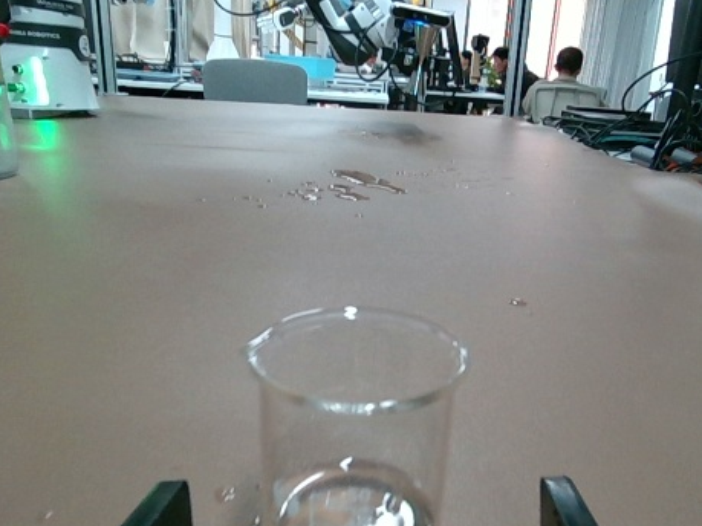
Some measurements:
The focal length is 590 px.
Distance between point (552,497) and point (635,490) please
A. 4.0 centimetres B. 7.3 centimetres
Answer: B. 7.3 centimetres
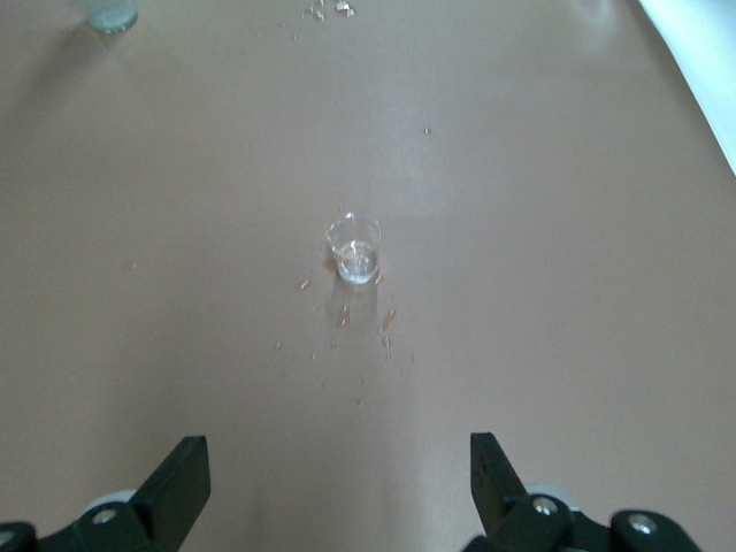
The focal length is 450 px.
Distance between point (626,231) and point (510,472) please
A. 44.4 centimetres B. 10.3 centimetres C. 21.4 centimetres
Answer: A. 44.4 centimetres
